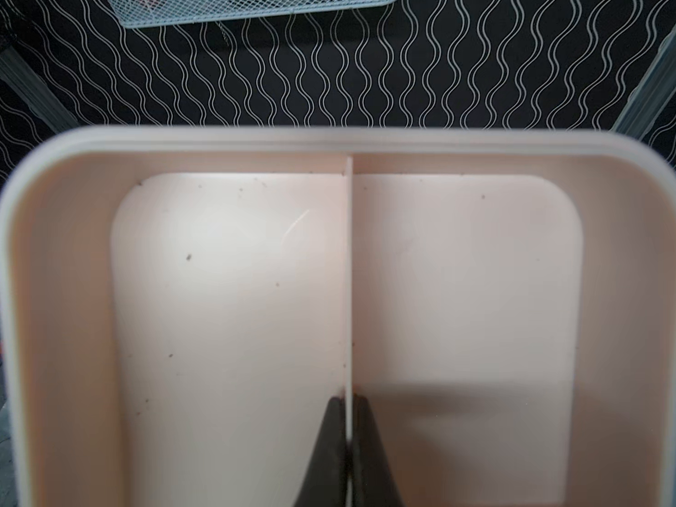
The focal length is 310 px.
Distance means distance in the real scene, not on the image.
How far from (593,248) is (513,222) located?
26 mm

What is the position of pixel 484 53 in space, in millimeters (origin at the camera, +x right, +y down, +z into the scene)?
(250, -317, 496)

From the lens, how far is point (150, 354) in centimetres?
10.8

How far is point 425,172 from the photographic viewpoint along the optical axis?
98 mm

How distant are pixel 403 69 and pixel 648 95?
403 mm

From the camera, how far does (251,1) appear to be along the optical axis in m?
0.409

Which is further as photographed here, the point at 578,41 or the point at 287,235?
the point at 578,41

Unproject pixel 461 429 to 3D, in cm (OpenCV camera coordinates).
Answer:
(4.8, 6.2, 11.6)

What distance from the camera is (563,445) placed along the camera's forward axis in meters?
0.115

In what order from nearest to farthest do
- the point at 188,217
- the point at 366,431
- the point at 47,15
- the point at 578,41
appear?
the point at 366,431 → the point at 188,217 → the point at 578,41 → the point at 47,15

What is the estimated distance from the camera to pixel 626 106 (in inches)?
19.96

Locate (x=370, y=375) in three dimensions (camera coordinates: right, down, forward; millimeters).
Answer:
(12, 41, 113)

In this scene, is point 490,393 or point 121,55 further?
point 121,55

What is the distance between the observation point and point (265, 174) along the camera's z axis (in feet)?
0.330

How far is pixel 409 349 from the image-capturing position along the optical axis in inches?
4.35

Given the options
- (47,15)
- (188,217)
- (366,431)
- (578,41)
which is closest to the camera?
(366,431)

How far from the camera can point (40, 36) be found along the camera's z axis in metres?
0.583

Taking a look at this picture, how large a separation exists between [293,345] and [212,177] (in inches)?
2.32

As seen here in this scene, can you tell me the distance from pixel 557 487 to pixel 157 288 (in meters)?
0.164

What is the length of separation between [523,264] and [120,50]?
30.04 inches

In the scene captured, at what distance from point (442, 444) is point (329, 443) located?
0.066m

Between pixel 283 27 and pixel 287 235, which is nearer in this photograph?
pixel 287 235

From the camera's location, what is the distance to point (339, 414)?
0.274 feet
